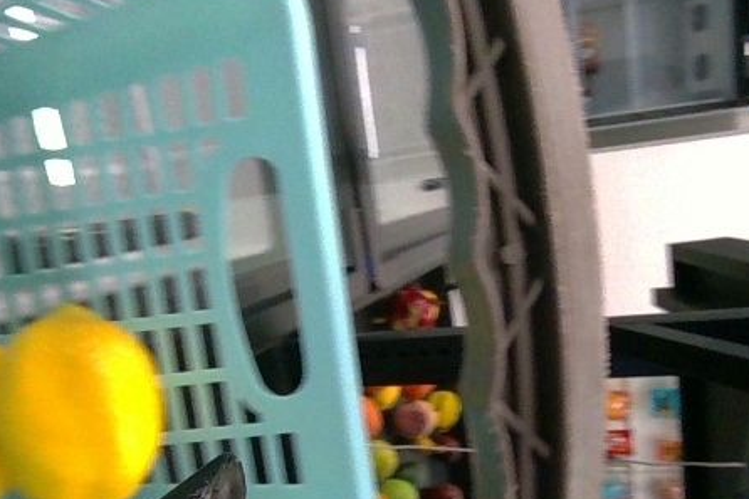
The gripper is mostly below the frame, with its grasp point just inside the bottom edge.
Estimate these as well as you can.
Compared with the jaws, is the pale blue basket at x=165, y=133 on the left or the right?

left

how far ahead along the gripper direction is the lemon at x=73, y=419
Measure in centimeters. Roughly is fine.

15

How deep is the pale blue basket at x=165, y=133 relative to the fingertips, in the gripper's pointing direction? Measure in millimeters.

243

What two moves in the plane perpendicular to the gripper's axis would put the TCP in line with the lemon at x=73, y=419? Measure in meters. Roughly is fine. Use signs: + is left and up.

(+0.17, -0.10)

